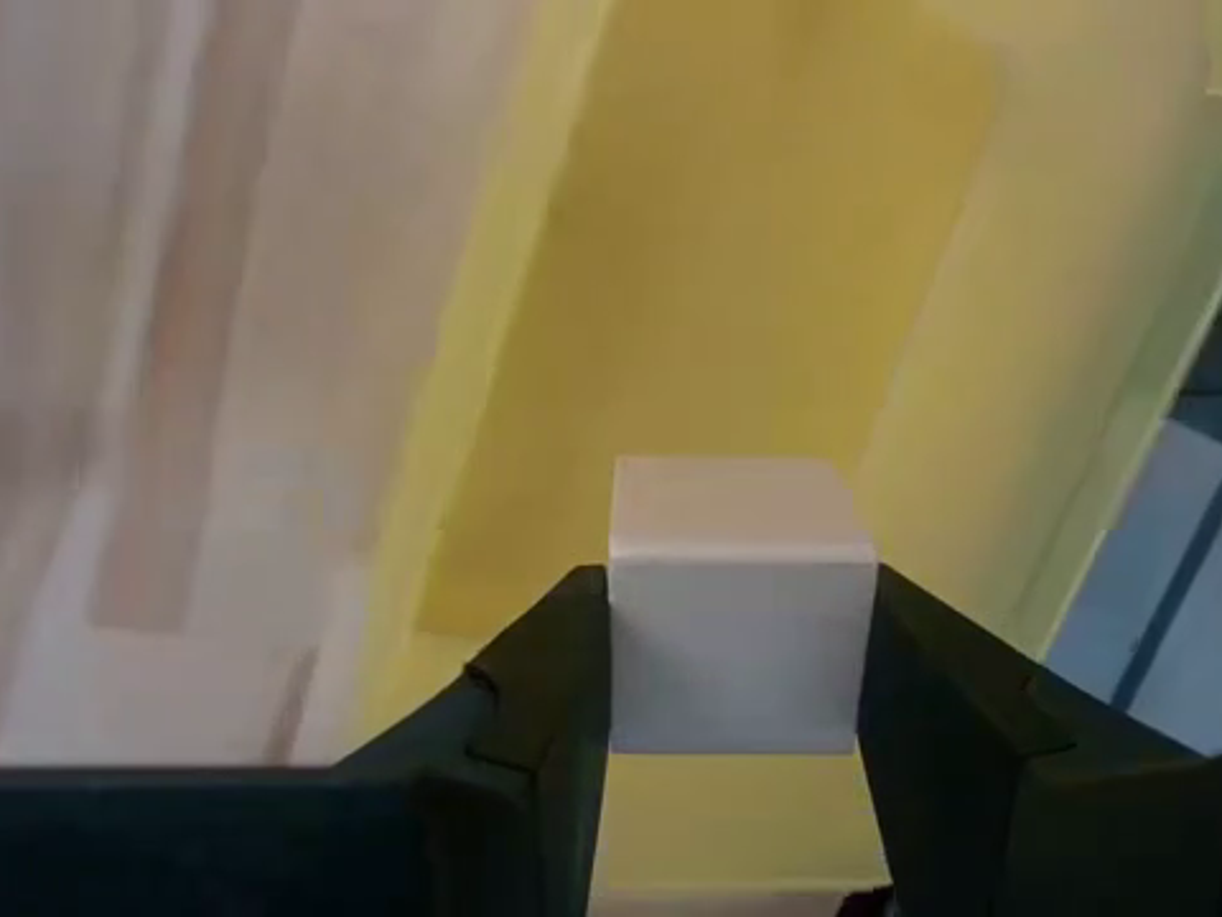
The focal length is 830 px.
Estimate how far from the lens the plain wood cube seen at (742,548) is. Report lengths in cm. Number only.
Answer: 9.4
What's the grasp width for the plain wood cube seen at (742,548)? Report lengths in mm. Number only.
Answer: 29
